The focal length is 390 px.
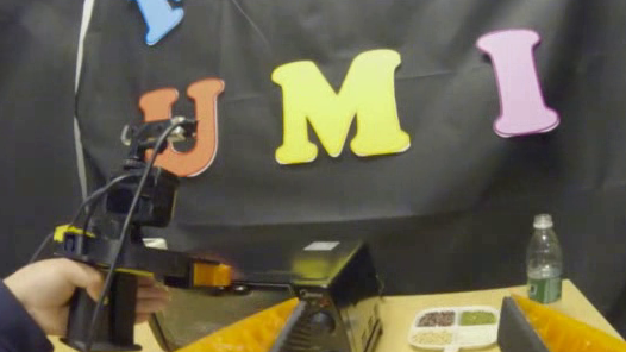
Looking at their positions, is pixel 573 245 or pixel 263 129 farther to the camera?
pixel 263 129

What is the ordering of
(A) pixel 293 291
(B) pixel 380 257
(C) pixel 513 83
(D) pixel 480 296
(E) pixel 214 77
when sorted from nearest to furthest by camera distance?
(A) pixel 293 291
(D) pixel 480 296
(C) pixel 513 83
(B) pixel 380 257
(E) pixel 214 77

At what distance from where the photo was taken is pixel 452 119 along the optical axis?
861 millimetres

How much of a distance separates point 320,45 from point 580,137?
2.423ft

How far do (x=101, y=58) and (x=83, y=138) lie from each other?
12.70 inches

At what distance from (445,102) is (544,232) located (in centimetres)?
47.9

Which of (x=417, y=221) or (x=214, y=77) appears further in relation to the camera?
(x=214, y=77)

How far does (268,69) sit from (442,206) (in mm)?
627

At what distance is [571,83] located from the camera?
0.75 metres

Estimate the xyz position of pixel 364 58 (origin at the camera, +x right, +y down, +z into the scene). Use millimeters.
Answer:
(127, -349, 942)

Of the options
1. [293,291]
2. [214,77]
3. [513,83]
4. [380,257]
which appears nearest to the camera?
[293,291]

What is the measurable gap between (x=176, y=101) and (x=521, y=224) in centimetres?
104.7

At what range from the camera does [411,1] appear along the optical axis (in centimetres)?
89.1

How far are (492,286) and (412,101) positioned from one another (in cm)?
57.5

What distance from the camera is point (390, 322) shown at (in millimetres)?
678

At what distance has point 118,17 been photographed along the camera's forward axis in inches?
44.96

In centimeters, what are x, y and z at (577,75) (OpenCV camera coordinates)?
(65.6, -29.0, 74.7)

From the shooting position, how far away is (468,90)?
2.769 ft

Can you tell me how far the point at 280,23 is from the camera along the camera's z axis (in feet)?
3.28

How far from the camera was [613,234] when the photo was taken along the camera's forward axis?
718 millimetres

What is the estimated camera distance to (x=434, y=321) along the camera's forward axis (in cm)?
62.1

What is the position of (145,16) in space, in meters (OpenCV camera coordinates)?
(-0.621, -0.602, 1.111)

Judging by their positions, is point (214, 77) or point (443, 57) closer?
point (443, 57)
